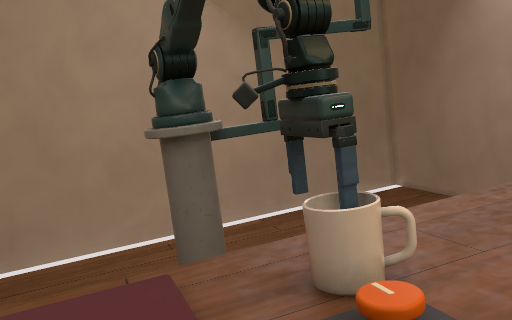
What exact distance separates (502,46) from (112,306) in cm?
314.1

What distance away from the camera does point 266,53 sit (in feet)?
3.674

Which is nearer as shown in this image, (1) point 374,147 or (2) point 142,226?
(2) point 142,226

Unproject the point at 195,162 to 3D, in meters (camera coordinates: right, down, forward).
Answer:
(-0.133, 0.005, 1.003)

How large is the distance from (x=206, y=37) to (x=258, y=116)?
72.5cm

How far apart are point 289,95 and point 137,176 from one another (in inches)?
115.09

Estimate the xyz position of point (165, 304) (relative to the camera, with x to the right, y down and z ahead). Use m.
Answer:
(-0.095, 0.152, 0.480)

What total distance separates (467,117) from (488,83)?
30.2 cm

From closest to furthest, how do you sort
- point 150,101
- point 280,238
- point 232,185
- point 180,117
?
point 180,117 < point 280,238 < point 150,101 < point 232,185

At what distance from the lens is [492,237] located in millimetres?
602

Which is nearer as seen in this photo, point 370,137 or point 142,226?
point 142,226

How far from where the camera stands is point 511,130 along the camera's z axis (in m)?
2.988

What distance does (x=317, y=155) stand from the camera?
3.866 meters

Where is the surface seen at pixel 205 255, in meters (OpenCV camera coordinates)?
(-0.114, 0.215, 1.030)

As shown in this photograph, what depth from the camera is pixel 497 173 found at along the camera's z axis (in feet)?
10.315

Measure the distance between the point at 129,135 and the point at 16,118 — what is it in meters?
0.728

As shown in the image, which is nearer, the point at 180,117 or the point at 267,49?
the point at 180,117

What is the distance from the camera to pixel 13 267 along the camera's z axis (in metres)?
3.070

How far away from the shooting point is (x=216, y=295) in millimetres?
530

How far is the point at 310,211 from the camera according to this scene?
48.9cm

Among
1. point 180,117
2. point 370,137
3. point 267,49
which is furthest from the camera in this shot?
point 370,137

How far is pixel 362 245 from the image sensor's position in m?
0.475

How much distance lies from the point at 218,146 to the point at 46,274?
1.476 metres
